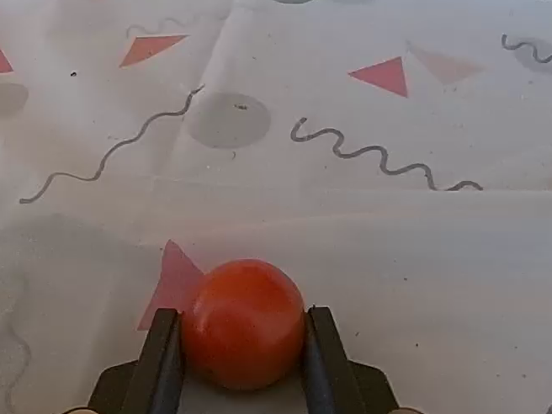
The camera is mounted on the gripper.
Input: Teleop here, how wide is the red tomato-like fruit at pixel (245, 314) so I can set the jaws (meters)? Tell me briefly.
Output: Roughly 0.027 m.
